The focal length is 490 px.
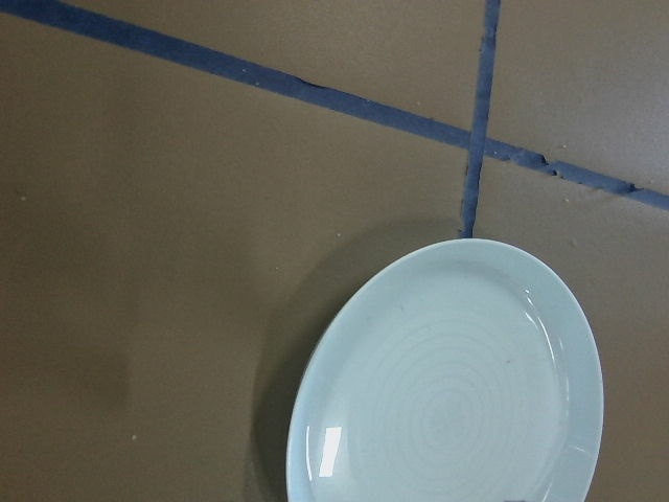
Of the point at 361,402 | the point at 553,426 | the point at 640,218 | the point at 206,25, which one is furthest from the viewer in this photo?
the point at 640,218

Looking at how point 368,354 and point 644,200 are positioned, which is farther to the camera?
point 644,200

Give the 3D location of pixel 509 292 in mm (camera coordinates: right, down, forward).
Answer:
(93, 21, 260)

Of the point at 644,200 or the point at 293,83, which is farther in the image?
the point at 644,200

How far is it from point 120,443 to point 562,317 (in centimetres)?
22.7

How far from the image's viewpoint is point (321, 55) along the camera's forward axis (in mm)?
221

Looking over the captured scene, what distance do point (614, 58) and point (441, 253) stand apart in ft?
0.618

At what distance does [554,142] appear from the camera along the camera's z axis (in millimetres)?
282

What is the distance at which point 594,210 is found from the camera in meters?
0.297

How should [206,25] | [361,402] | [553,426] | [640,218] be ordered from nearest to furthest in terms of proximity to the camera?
[206,25] → [361,402] → [553,426] → [640,218]

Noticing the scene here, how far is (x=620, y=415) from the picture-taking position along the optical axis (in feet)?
1.014

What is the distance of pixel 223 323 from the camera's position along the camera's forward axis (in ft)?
0.669

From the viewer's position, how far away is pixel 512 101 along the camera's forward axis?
0.269m

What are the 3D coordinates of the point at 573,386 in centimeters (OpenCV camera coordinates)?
(13.6, 7.6, 27.7)

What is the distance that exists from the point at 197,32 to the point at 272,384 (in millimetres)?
151

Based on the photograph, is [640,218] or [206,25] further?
[640,218]

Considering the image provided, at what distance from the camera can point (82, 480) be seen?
0.183m

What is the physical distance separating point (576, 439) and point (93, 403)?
0.251 m

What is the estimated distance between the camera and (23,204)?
0.571ft

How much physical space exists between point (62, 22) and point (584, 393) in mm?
309

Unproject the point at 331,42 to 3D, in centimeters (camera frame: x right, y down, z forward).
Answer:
(-0.1, -9.7, 22.3)

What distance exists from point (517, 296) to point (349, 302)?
4.21 inches

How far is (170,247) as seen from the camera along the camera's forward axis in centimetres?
19.5
